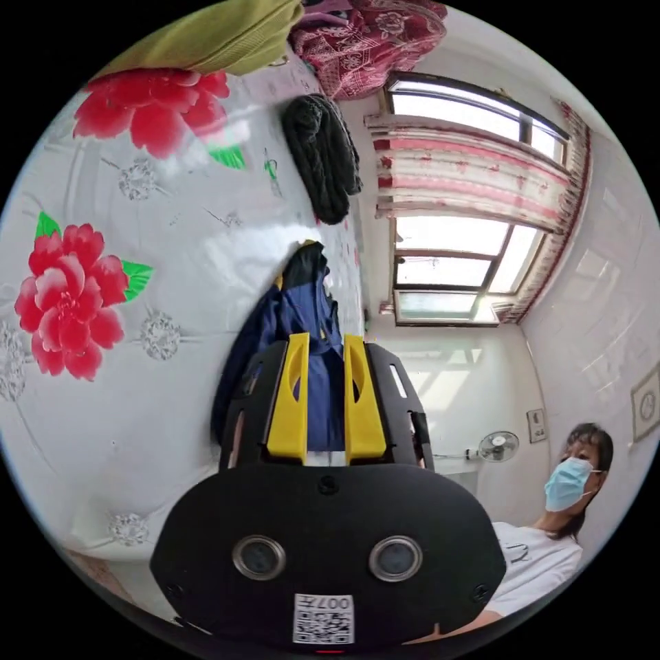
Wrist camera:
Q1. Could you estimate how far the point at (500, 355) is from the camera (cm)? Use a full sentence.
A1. Relative to the camera, the point at (500, 355) sits at a depth of 218.8 cm.

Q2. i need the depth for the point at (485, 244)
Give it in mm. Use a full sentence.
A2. The point at (485, 244) sits 1844 mm from the camera.

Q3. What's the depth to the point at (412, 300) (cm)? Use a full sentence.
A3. Measured from the camera, the point at (412, 300) is 279.7 cm away.

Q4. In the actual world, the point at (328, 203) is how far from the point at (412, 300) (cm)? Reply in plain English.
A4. Straight-line distance, the point at (328, 203) to the point at (412, 300): 261.6 cm.

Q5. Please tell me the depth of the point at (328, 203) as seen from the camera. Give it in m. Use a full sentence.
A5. From the viewpoint of this photo, the point at (328, 203) is 0.501 m away.

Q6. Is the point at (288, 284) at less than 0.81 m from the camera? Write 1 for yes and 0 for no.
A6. 1

